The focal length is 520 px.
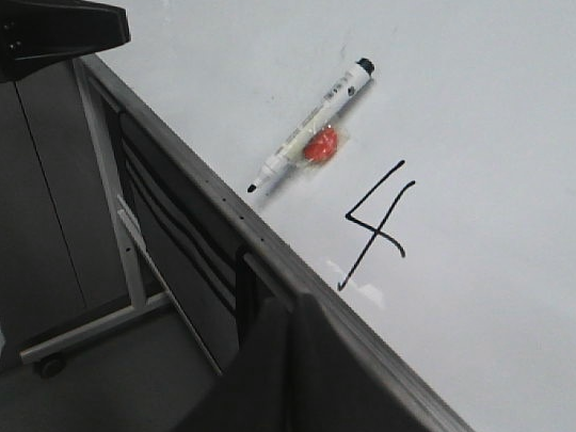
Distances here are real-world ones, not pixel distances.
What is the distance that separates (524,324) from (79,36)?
29.3cm

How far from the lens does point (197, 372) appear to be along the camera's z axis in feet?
4.361

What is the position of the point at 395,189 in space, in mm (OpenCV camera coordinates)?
(70, -17, 340)

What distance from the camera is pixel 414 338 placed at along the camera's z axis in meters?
0.300

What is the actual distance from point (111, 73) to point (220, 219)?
31.7 cm

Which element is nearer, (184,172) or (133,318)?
(184,172)

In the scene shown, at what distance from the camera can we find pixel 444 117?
0.334m

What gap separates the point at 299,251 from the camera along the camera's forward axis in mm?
371

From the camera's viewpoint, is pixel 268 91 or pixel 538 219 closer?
pixel 538 219

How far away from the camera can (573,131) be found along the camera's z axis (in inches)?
11.12

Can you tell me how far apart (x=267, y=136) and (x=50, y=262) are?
0.962 meters

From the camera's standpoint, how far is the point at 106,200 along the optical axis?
1.195m

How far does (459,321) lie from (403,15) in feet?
0.747

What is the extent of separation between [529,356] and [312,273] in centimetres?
14.3

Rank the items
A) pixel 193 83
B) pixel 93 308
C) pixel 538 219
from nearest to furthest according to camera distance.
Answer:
1. pixel 538 219
2. pixel 193 83
3. pixel 93 308

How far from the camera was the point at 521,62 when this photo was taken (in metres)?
0.314

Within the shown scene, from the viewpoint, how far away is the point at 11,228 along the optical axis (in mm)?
1120

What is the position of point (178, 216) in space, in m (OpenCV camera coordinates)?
(-0.143, 0.000, 0.687)

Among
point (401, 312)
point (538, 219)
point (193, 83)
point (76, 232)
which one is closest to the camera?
point (538, 219)

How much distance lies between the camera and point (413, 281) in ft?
1.022

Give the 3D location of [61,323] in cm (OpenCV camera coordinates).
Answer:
(-56.6, 26.8, 133.1)

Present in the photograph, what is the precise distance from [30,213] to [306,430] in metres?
1.185

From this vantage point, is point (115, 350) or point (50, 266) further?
point (115, 350)
